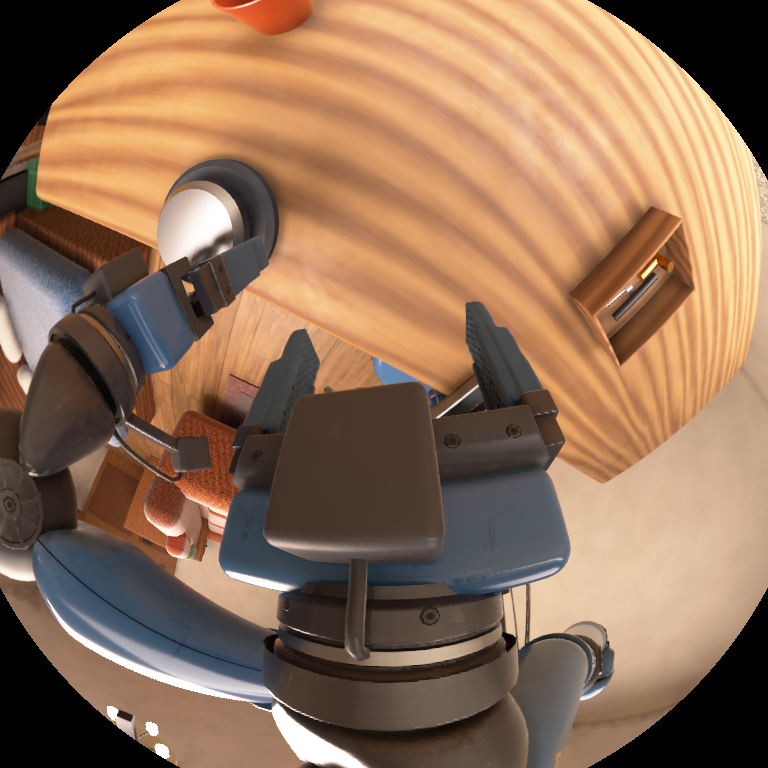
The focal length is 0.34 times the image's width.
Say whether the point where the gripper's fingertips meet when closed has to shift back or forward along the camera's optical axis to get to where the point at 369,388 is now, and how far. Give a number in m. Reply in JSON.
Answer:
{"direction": "back", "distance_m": 0.098}

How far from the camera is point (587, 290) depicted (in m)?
0.227

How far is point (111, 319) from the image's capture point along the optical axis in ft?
0.245

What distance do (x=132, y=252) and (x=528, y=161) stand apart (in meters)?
0.321

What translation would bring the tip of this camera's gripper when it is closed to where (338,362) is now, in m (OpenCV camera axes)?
(-0.238, -0.081, 1.189)

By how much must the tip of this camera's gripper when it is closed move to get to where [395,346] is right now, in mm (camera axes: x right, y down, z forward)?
(12, -15, 163)

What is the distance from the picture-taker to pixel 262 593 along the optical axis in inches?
114.50

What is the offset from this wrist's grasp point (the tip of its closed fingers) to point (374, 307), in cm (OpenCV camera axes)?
(-1.2, -5.4, 12.5)

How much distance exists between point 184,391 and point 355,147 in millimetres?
1971

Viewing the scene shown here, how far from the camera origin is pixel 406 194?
0.638ft

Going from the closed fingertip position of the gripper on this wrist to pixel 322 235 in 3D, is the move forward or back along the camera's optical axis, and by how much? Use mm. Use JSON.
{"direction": "forward", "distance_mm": 67}

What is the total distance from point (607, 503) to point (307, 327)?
2435mm

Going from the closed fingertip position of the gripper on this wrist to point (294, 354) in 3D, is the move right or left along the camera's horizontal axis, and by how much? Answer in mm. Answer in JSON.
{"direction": "left", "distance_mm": 50}

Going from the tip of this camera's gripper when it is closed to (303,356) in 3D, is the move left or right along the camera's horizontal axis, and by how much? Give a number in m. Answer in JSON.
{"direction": "left", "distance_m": 0.048}

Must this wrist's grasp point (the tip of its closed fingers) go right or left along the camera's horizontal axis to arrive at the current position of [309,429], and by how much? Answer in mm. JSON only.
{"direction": "left", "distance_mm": 17}

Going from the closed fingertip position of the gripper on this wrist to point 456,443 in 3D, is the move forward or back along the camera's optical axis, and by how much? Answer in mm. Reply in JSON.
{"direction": "back", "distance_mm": 88}

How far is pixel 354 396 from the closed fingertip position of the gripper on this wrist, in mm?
105

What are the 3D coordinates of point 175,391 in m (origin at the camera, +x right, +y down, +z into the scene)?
(-1.543, 0.056, 1.511)

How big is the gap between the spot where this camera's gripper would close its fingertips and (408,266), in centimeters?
12.9

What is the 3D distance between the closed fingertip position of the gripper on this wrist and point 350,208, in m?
0.145
